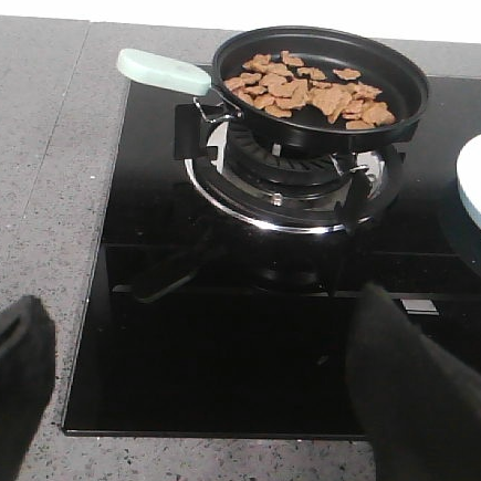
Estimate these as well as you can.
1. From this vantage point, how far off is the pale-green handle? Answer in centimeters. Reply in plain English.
I'd say 33.5 centimetres.
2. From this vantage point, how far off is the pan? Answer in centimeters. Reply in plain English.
I'd say 47.7 centimetres.
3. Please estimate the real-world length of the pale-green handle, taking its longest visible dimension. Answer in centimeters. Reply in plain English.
About 6.3 centimetres, I think.
